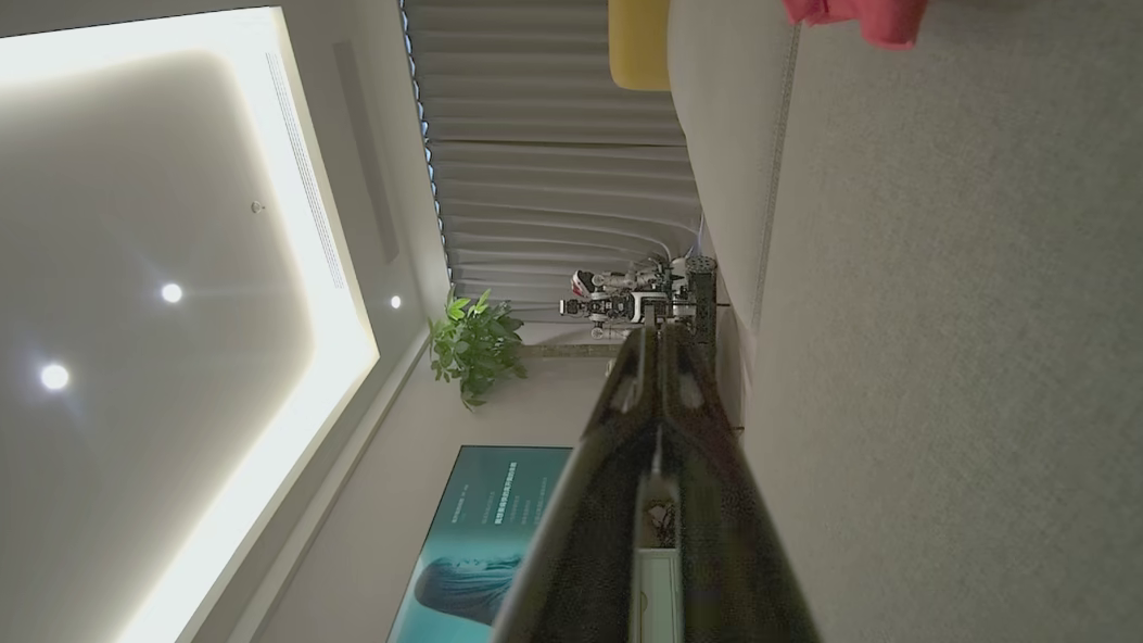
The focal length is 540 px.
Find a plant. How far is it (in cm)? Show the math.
Position in the image: (474, 342)
Edge pixels: (448, 300), (500, 381)
Size in the image = sqrt((500 - 448)^2 + (381 - 300)^2) = 96 px
Real size: about 73.9 cm
Distance from the camera = focal length * real size / size in the image = 540 * 73.9 / 96 = 415.7 cm
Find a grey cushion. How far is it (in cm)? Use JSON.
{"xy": [1049, 396], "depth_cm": 16.1}
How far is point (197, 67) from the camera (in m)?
2.295
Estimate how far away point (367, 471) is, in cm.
337.2
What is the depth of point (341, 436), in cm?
352.2
